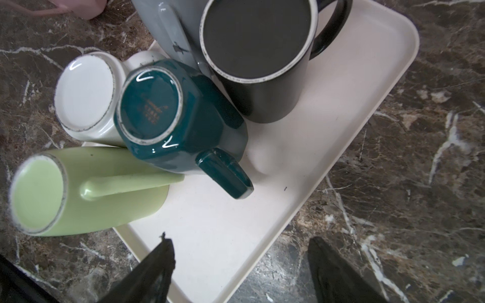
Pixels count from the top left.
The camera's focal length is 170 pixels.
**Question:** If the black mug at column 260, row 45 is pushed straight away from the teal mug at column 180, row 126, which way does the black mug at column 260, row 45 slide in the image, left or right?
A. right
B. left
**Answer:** A

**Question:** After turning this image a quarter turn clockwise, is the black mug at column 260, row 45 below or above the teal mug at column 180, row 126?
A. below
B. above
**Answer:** A

